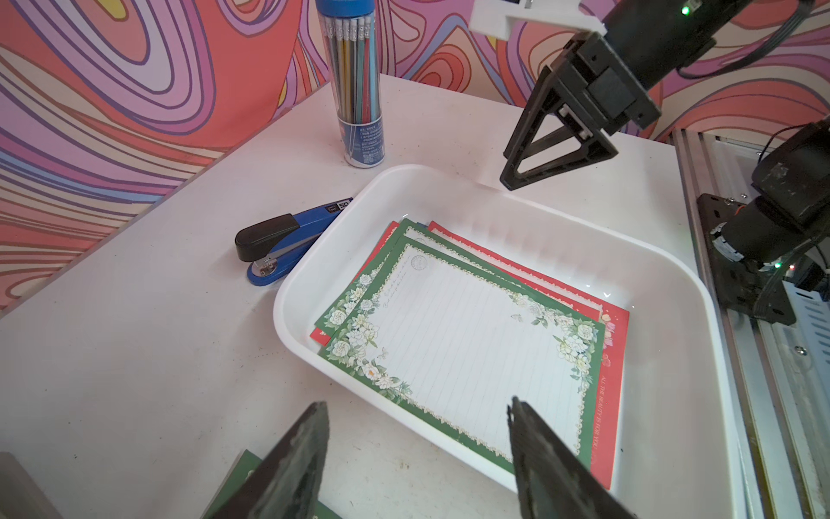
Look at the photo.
Input: In an image editor, if I drag the gripper horizontally until it overlaps the blue stapler, which direction, left or right, do I drag? Answer in JSON.
Output: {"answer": "left"}
Input: Would it be wrong to say the gripper is to the right of the blue stapler in the wrist camera image? Answer in JSON.
Output: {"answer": "no"}
